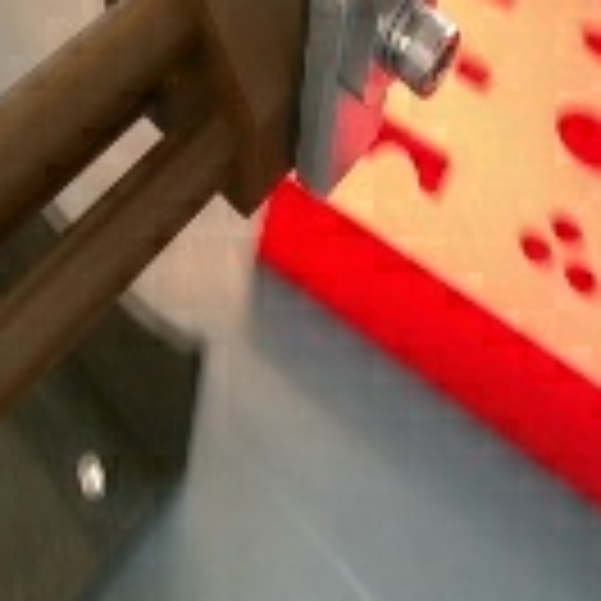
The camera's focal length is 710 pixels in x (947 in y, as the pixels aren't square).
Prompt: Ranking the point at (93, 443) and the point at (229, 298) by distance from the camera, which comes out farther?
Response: Between the point at (93, 443) and the point at (229, 298), the object deeper in the scene is the point at (229, 298).

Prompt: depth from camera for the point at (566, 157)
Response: Along the camera's viewing axis, the point at (566, 157) is 35.5 cm out.

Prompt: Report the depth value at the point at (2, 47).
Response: From the lens, the point at (2, 47) is about 37.9 cm away.

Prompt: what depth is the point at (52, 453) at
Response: The point at (52, 453) sits 27.3 cm from the camera.

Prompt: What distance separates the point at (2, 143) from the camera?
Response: The distance between the lens and the point at (2, 143) is 10.0 cm.

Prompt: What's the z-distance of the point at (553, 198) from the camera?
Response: The estimated depth of the point at (553, 198) from the camera is 33.8 cm.

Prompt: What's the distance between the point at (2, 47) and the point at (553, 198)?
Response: The 3D distance between the point at (2, 47) and the point at (553, 198) comes to 29.5 cm.

